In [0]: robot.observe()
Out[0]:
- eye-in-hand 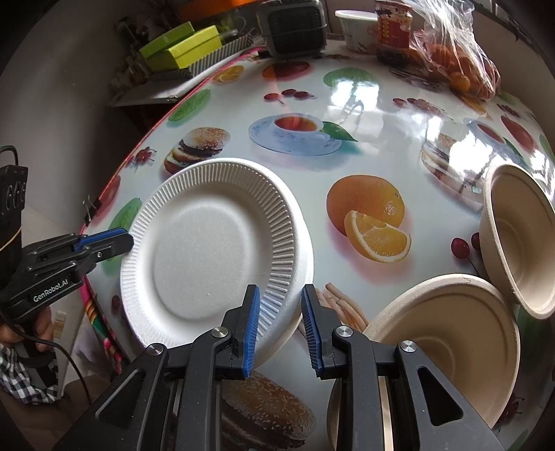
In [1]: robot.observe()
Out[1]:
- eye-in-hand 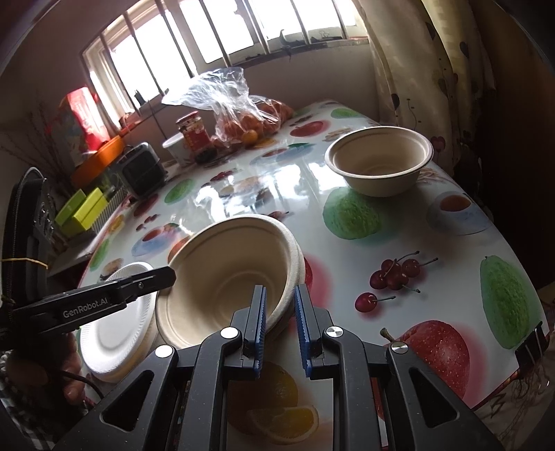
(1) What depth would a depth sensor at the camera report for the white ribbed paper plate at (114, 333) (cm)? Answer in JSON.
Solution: {"answer_cm": 21.3}
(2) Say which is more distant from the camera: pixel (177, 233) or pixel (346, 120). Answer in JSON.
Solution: {"answer": "pixel (346, 120)"}
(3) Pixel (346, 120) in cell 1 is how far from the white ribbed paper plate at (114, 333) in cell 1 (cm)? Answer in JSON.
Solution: {"answer_cm": 58.0}
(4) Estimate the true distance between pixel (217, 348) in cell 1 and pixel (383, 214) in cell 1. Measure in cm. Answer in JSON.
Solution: {"answer_cm": 21.0}
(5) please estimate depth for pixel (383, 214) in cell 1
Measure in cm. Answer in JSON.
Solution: {"answer_cm": 21.2}
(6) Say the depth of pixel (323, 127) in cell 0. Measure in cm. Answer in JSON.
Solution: {"answer_cm": 20.4}
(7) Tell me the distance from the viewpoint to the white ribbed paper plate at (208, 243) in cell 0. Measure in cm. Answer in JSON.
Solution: {"answer_cm": 15.7}
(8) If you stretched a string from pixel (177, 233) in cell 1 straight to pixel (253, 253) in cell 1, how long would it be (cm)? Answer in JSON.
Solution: {"answer_cm": 19.0}
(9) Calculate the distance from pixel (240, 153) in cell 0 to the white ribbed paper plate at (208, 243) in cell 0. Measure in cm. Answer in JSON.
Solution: {"answer_cm": 11.0}
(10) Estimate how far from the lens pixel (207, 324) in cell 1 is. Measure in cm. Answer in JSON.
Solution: {"answer_cm": 17.3}
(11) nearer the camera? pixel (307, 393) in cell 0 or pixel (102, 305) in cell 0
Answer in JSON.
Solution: {"answer": "pixel (307, 393) in cell 0"}
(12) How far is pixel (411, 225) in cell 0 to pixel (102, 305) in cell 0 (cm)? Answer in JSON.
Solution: {"answer_cm": 33.4}
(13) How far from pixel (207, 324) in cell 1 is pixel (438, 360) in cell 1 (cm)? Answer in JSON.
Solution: {"answer_cm": 19.3}
